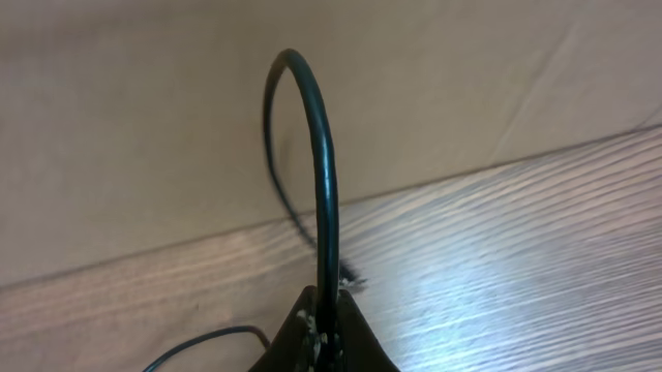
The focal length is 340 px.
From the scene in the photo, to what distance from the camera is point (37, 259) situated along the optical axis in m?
0.341

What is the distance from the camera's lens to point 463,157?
324mm

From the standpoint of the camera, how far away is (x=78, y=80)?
0.440 m

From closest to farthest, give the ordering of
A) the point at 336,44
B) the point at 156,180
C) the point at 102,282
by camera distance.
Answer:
the point at 102,282
the point at 156,180
the point at 336,44

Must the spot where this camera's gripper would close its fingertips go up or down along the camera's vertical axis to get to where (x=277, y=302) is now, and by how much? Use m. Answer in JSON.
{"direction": "down", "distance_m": 0.069}

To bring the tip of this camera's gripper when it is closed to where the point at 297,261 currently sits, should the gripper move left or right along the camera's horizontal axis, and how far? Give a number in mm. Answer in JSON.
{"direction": "left", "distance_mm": 31}

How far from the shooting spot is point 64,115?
0.421 meters

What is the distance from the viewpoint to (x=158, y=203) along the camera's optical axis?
0.351m

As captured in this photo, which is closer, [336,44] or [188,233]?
[188,233]

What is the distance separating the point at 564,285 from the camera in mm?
272

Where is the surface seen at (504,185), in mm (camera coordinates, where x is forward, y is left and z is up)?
(312, -161, 1)

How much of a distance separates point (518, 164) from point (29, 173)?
0.538 metres

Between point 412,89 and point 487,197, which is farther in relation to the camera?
point 412,89

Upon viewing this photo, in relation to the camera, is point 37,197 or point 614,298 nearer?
point 614,298

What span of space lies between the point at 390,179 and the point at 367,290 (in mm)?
106

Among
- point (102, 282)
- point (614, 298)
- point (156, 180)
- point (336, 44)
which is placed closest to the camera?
point (614, 298)

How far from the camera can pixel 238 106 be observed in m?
0.389

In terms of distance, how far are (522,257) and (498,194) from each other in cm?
5.9

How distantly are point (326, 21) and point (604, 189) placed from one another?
0.343 metres

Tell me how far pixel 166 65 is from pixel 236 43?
0.313 ft

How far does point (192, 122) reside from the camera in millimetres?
389

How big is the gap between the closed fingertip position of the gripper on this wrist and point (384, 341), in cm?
20.5

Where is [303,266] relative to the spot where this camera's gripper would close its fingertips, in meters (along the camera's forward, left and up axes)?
(0.211, 0.025, -0.039)

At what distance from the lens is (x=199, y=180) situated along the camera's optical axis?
356mm

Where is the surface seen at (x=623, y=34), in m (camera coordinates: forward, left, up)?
(0.349, -0.305, 0.160)

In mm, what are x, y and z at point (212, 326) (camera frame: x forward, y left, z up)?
(295, 106, -123)

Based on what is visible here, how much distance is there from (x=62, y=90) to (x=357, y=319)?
0.536m
